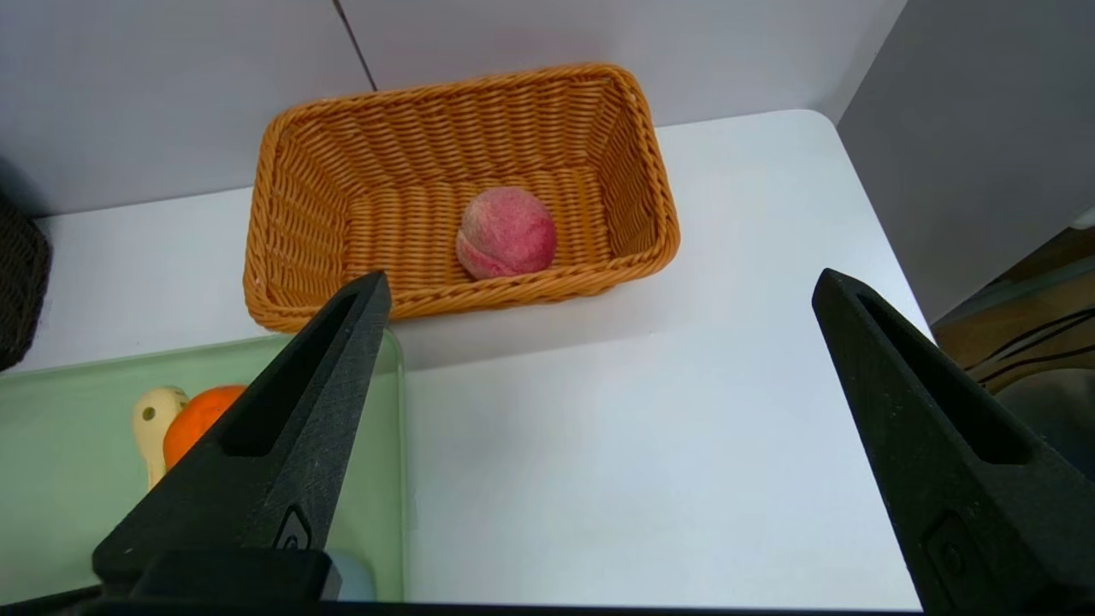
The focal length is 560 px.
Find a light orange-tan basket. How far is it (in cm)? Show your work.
Location: (283, 215)
Edge pixels: (249, 226), (665, 169)
Apparent span = sqrt((665 - 249)**2 + (226 - 169)**2) = 420 px
True span ~ 29.6 cm
Depth = focal length * true span / apparent span = 560 * 29.6 / 420 = 39.5 cm
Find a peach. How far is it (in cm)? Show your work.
Location: (507, 233)
Edge pixels: (457, 236), (555, 226)
Apparent span = sqrt((555 - 457)**2 + (236 - 226)**2) = 99 px
True span ~ 7.2 cm
Depth = focal length * true span / apparent span = 560 * 7.2 / 99 = 40.7 cm
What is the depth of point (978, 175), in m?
0.686
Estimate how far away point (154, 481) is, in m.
0.397
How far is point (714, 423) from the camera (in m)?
0.402
